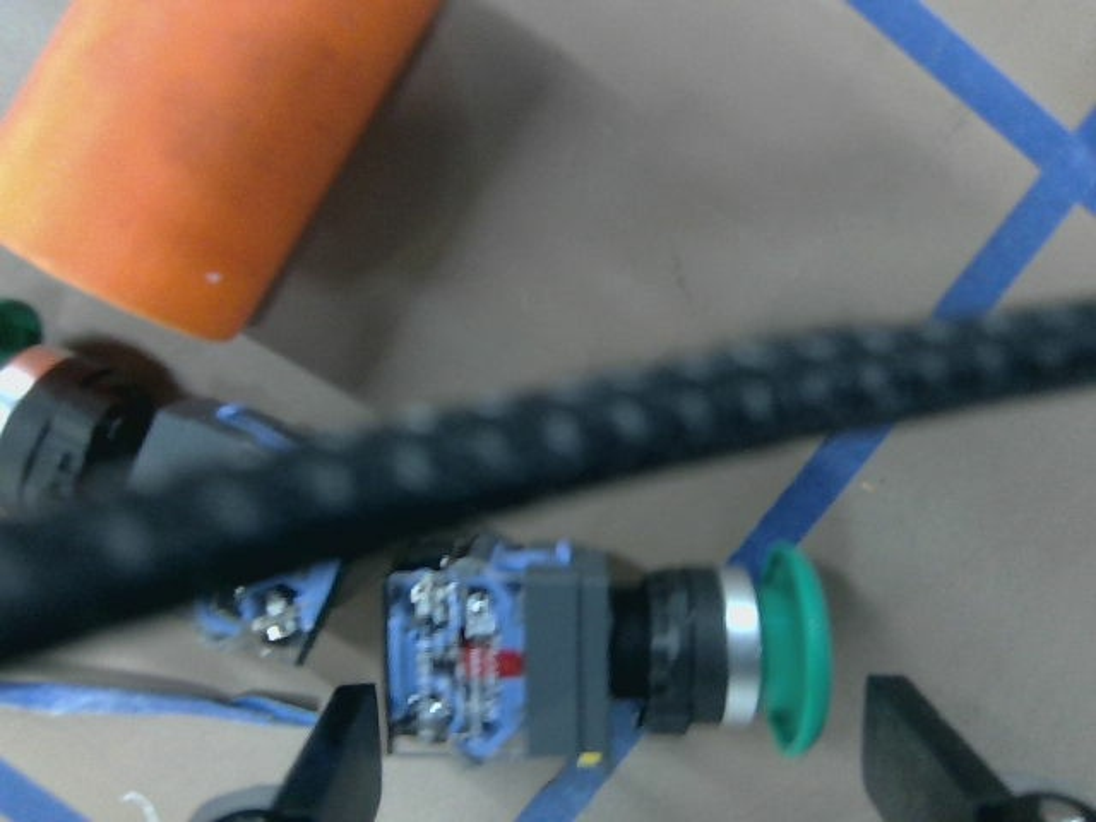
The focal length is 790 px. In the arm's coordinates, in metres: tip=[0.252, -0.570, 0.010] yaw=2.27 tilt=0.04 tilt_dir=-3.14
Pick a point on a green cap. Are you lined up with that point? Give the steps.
Green cap: pixel (797, 658)
Spot straight below the gripper: (613, 698)
Gap right in the image ≈ 0.034 m
Gap up in the image ≈ 0.012 m
Image right, in the arm's axes = (cos(yaw), sin(yaw)) = (cos(2.27), sin(2.27)) = (-0.644, 0.765)
Image up, in the arm's axes = (-sin(yaw), cos(yaw)) = (-0.765, -0.644)
Move = gap right · image right + gap up · image up = 0.034 · (-0.644, 0.765) + 0.012 · (-0.765, -0.644) = (-0.031, 0.018) m
Goal = tip + move = (0.252, -0.570) + (-0.031, 0.018) = (0.221, -0.552) m
Distance to move = √((-0.031)² + 0.018²) = 0.036 m
Lined up (within 0.02 m)? 0.036 ≥ 0.02, so no
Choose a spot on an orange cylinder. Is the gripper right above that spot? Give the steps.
Orange cylinder: pixel (180, 132)
Spot straight below the gripper: (613, 698)
Gap right in the image ≈ -0.069 m
Gap up in the image ≈ 0.105 m
Image right, in the arm's axes = (cos(yaw), sin(yaw)) = (cos(2.27), sin(2.27)) = (-0.644, 0.765)
Image up, in the arm's axes = (-sin(yaw), cos(yaw)) = (-0.765, -0.644)
Move = gap right · image right + gap up · image up = -0.069 · (-0.644, 0.765) + 0.105 · (-0.765, -0.644) = (-0.036, -0.120) m
Goal = tip + move = (0.252, -0.570) + (-0.036, -0.120) = (0.216, -0.690) m
Distance to move = √((-0.036)² + (-0.120)²) = 0.125 m
Lined up (within 0.02 m)? 0.125 ≥ 0.02, so no
